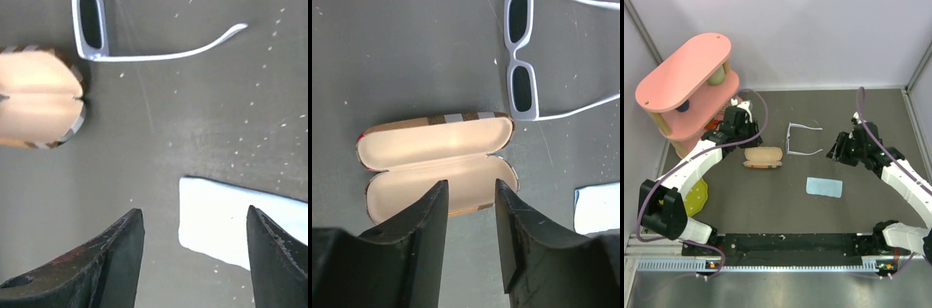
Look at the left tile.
[request] Going 10 centimeters along the direction the fingers point: short of the cloth at (224, 219) still?
a: Yes
b: No
[reply] b: No
[request] Is the cloth at (224, 219) positioned to the left or right of the gripper in this frame?
a: right
b: left
[reply] a: right
